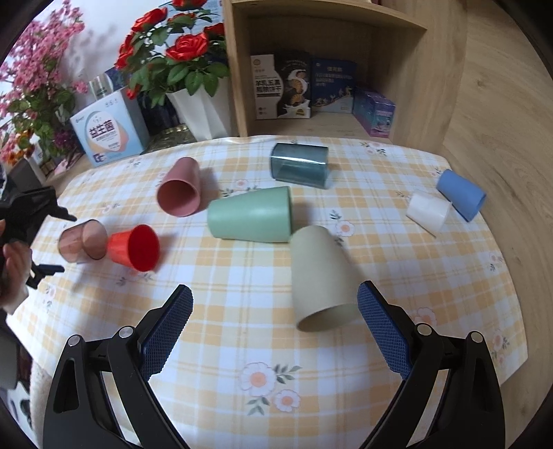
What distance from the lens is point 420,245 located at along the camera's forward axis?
0.275 m

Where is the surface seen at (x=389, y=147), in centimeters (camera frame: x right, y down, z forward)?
(28.9, -20.6, 44.8)

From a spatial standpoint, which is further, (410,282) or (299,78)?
(299,78)

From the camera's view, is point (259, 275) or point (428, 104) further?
point (428, 104)

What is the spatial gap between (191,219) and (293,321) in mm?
224

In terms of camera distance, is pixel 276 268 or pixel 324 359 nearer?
pixel 324 359

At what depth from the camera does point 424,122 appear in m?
0.393

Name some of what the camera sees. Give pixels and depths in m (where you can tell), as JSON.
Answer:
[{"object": "tablecloth", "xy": [242, 311], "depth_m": 0.234}, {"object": "beige cup", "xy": [321, 279], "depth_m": 0.186}, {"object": "brown cup", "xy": [82, 241]}, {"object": "wooden shelf", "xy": [322, 40]}]

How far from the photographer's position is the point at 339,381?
0.574 feet

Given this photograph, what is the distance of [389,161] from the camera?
42.0 cm

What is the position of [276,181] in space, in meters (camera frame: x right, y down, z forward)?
(0.006, -0.087, 0.378)

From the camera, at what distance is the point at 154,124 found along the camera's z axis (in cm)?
62.1

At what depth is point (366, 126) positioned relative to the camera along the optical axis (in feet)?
1.825

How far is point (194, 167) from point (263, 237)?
19.5 centimetres

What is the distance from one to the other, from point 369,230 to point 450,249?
15.8 centimetres

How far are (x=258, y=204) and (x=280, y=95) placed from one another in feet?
1.622

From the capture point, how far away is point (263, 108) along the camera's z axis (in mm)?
601

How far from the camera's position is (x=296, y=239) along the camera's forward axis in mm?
239
